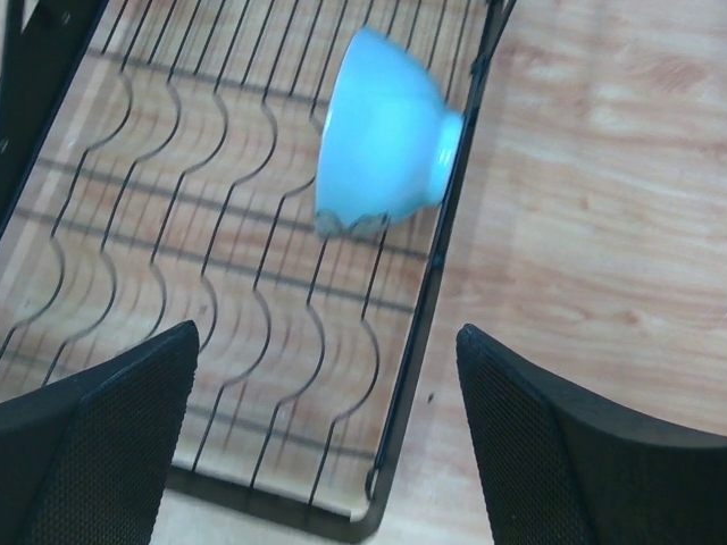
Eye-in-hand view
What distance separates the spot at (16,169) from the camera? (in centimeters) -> Approximately 31 cm
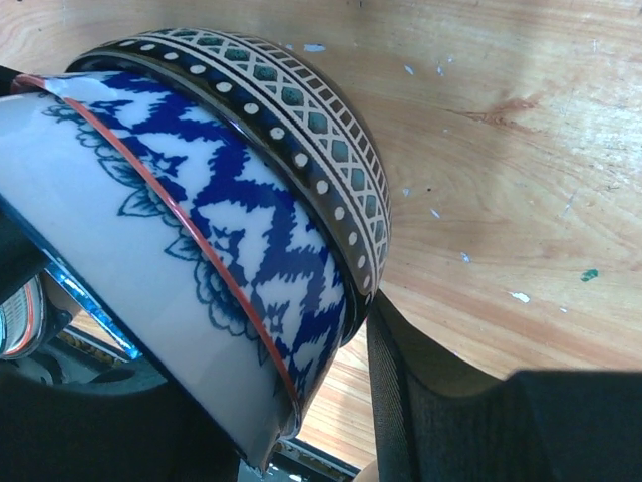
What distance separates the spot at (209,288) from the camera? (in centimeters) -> Approximately 8 cm
